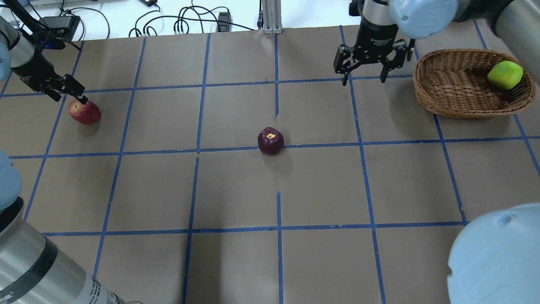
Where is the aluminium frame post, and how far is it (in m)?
(271, 9), 0.973 m
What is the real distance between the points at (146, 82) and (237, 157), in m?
0.434
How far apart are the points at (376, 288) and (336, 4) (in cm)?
107.4
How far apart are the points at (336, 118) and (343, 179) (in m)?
0.200
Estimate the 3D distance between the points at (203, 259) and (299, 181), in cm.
32.9
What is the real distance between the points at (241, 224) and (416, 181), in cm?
49.6
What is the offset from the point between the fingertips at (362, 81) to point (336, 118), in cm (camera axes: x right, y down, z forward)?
-1.5, 6.4, 20.9
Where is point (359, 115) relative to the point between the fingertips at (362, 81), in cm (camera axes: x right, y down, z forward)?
5.4, 5.5, 20.8
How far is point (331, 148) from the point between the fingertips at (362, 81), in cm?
23.5
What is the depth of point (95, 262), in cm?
77.3
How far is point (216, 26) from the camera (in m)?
1.195
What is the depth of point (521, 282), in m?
0.187
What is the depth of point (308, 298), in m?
0.713
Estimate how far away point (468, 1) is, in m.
0.398
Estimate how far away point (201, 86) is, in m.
0.991
